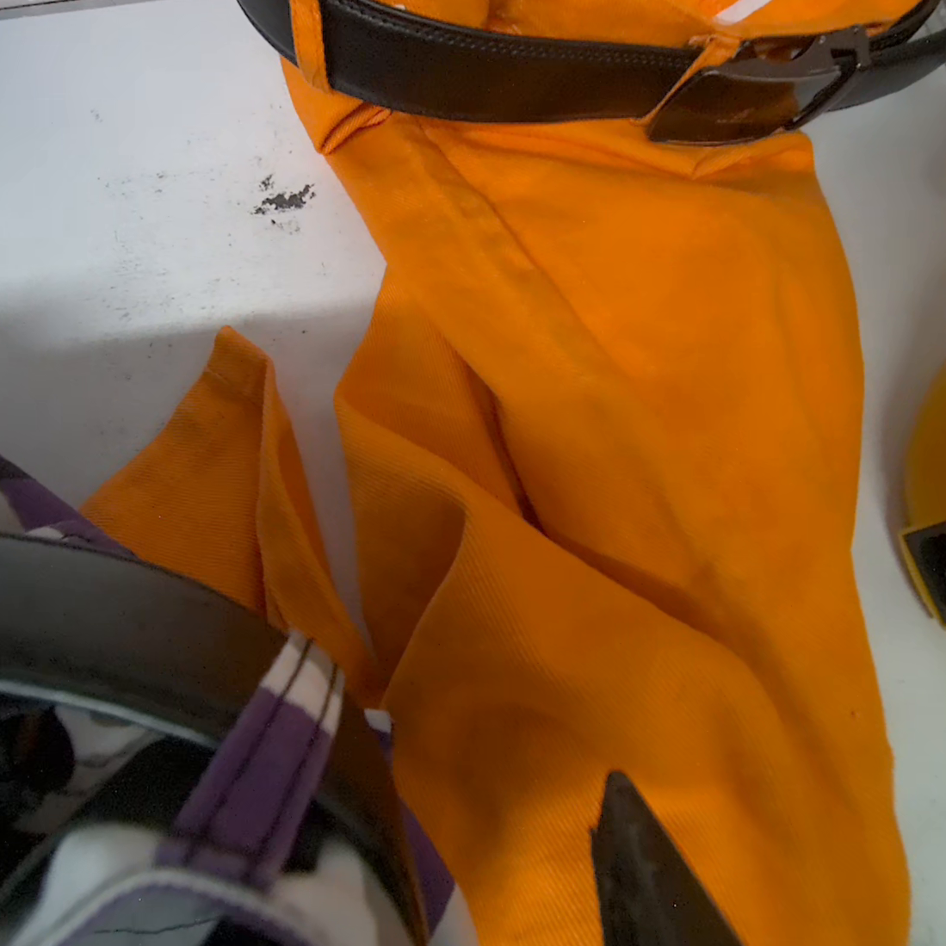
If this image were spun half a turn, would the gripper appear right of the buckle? Yes.
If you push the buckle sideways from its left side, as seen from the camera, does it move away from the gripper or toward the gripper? Away from the gripper.
